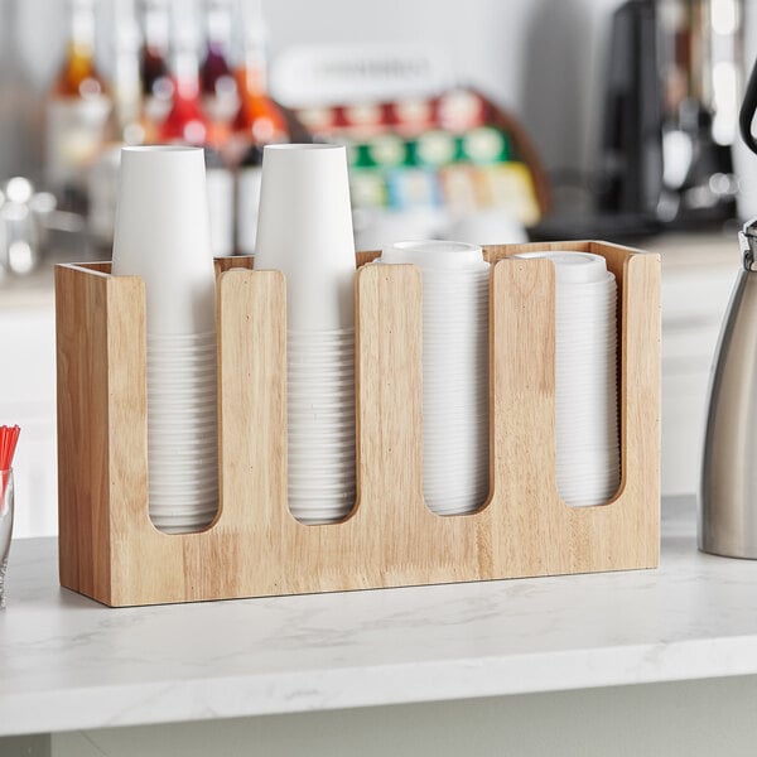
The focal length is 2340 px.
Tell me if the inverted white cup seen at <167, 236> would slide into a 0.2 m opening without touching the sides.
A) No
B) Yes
B
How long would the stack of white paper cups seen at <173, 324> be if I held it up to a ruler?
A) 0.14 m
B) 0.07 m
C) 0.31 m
C
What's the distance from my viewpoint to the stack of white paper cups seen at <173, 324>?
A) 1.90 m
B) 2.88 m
A
